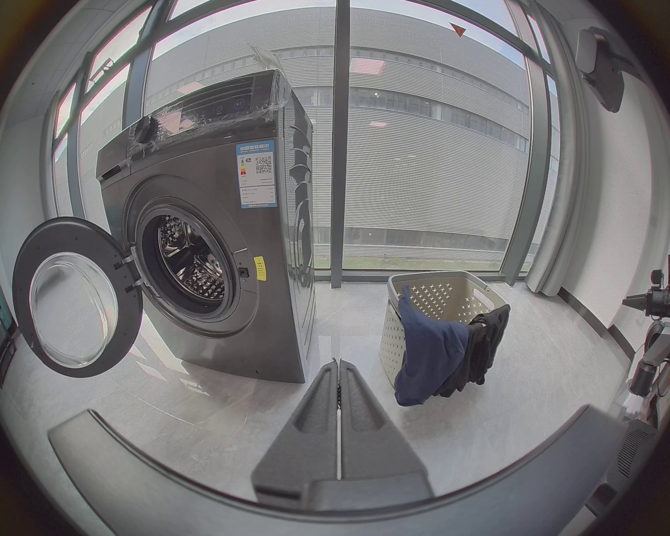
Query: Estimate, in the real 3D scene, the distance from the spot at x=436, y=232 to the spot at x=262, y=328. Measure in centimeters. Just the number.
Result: 119.7
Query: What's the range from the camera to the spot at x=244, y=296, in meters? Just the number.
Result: 0.391
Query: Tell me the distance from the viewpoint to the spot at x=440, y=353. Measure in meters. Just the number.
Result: 0.353
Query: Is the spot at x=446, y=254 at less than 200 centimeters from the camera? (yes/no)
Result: Yes
